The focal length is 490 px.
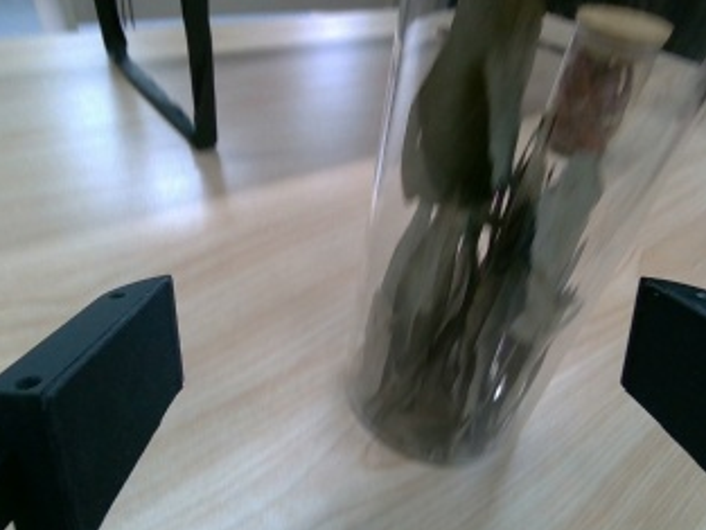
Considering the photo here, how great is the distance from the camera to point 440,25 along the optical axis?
10.6 cm

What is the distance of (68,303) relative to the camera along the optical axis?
0.23 metres

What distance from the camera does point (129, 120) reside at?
0.37 metres

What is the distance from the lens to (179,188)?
31.0 cm

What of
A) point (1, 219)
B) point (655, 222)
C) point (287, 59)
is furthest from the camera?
point (287, 59)

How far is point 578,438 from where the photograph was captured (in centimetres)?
19.2

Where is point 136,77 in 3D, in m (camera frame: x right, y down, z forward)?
(-0.186, -0.161, 0.422)

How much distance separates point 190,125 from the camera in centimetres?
35.9

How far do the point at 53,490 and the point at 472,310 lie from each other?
0.10 metres

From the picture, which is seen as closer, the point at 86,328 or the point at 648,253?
the point at 86,328

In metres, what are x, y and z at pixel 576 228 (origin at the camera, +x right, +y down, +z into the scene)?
(0.054, -0.009, 0.118)

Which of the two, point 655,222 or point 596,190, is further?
point 655,222

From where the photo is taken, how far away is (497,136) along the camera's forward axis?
0.363 feet

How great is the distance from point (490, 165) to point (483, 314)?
43mm

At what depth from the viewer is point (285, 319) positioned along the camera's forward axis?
23.4cm

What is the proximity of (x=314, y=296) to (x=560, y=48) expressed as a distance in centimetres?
17.3

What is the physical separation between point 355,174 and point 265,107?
0.13 meters

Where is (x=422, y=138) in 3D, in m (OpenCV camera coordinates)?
(0.017, -0.031, 0.121)

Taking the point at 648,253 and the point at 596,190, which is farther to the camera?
the point at 648,253

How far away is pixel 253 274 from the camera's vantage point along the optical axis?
0.839 ft

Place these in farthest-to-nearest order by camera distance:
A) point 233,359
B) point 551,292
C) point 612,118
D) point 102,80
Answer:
point 102,80
point 233,359
point 551,292
point 612,118

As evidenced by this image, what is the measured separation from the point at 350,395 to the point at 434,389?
0.162 feet

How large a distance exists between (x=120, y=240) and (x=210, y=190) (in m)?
0.07
